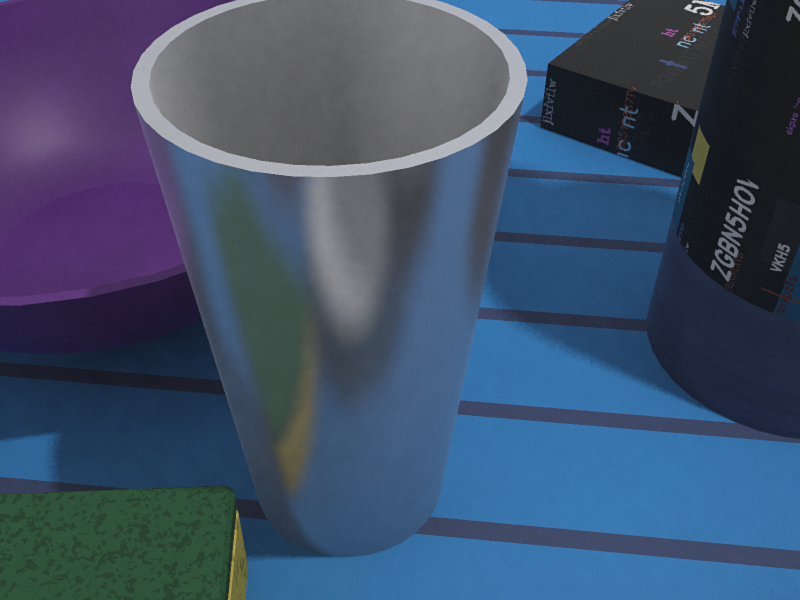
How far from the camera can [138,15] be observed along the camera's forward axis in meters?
0.331

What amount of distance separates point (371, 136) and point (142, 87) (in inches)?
2.35

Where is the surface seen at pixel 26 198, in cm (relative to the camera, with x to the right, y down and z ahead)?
(-12.9, -3.5, 31.7)

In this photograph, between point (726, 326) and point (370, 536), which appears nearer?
point (370, 536)

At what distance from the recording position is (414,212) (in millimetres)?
143

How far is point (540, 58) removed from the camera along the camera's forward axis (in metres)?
0.409

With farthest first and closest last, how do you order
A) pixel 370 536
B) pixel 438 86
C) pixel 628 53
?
pixel 628 53
pixel 370 536
pixel 438 86

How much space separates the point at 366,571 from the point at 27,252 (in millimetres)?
160

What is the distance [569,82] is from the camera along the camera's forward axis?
0.345 meters

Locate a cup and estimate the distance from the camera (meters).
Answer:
[339, 249], 0.145 meters

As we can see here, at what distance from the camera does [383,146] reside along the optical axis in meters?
0.201

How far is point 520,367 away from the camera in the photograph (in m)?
0.265

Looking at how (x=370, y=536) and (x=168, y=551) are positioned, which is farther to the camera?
(x=370, y=536)

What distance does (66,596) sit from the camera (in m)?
0.176

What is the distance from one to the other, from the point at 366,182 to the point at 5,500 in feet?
0.371

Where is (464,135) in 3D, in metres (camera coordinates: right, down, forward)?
(0.010, -0.026, 0.143)

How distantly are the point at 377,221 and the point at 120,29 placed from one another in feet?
0.758

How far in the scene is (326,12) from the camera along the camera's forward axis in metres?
0.184
